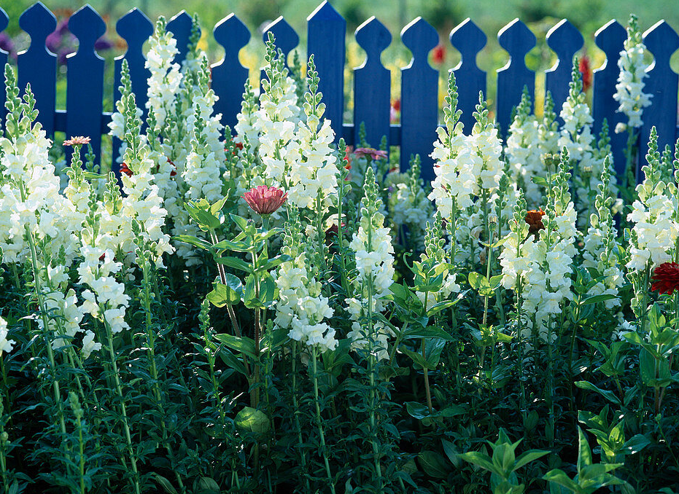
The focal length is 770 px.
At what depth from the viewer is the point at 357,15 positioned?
1982 centimetres

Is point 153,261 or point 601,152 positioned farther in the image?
point 601,152

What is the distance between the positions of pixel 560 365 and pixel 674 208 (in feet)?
1.70

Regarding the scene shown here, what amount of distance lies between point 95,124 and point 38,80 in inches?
15.9

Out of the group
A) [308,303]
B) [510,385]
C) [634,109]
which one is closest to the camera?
[308,303]

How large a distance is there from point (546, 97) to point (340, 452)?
2.14 metres

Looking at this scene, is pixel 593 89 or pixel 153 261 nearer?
pixel 153 261

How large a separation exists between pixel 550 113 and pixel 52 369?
2461mm

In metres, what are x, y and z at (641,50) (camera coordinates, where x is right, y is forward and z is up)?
(1.47, 3.78, 0.95)

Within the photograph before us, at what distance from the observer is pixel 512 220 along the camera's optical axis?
2.19 meters

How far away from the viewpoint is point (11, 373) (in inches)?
91.8

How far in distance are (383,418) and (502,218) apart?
877 millimetres

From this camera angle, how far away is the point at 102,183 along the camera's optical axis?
2928 mm

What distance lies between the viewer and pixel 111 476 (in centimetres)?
193

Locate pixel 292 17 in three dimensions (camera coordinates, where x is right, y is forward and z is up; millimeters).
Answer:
(-1380, 22594, 6669)

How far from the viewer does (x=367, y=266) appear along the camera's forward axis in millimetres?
1900

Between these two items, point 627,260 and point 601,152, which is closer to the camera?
point 627,260

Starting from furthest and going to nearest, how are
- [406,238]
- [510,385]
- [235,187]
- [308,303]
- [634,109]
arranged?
[634,109] > [406,238] > [235,187] > [510,385] > [308,303]

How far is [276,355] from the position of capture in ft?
7.32

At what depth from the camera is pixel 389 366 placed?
201 centimetres

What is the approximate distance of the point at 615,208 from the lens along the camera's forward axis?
122 inches

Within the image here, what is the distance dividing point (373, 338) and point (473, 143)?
2.69 ft

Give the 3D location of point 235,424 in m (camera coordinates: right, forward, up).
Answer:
(-0.27, 1.97, -0.45)
